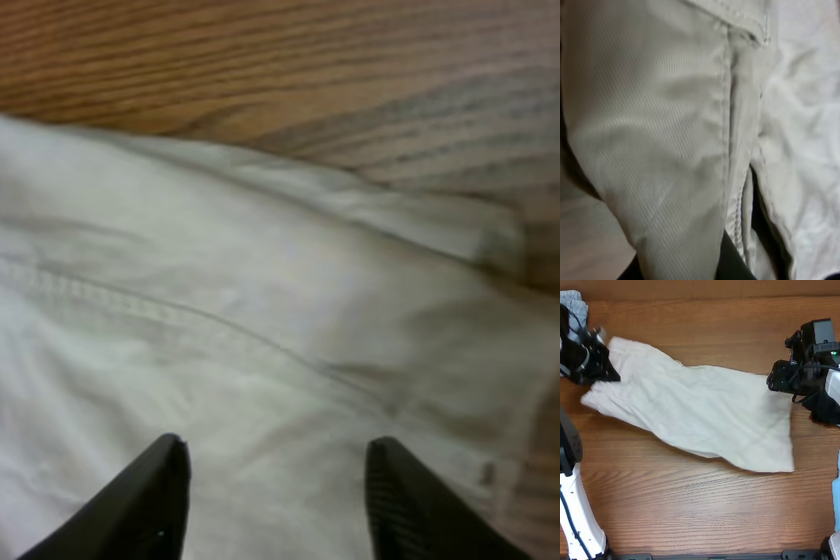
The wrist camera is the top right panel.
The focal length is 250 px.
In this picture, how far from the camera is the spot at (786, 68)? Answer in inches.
9.4in
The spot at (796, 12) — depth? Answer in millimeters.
216mm
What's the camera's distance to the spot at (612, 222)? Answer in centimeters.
20.5cm
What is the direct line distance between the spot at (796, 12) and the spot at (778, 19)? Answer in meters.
0.020m
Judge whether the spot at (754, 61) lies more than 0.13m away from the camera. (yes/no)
yes
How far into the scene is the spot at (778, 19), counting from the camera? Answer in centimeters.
21.1cm
